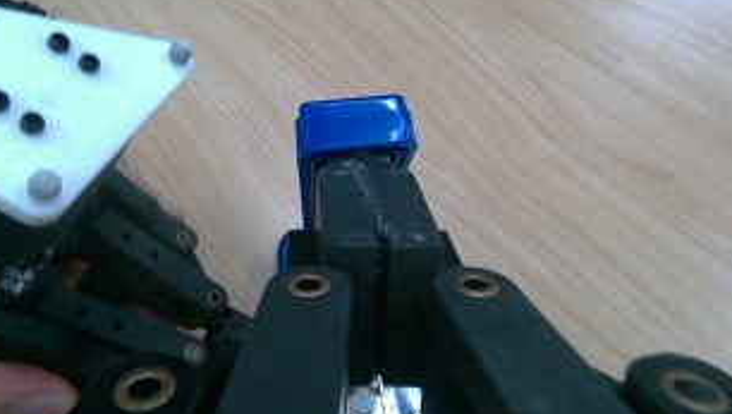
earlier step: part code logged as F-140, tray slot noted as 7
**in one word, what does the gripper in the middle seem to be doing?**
grasping

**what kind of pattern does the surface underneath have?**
it has a light wood grain with thin streaks.

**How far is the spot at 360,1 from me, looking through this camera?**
~14.2 inches

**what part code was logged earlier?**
F-140

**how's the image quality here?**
a bit soft and low-res

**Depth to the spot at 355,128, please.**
~4.9 inches

